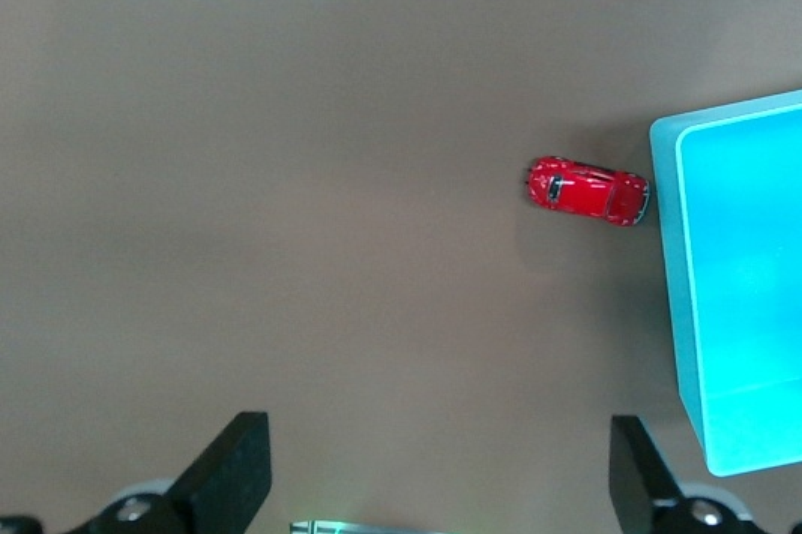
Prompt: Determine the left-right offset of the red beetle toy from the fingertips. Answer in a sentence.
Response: Lining my fingers up with the red beetle toy takes a sideways move of 106 mm to the right.

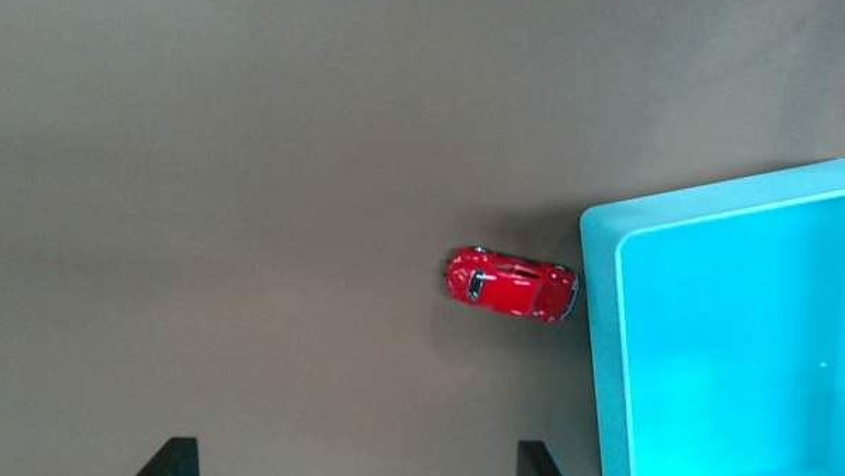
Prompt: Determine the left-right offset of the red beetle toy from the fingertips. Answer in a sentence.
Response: Lining my fingers up with the red beetle toy takes a sideways move of 101 mm to the right.

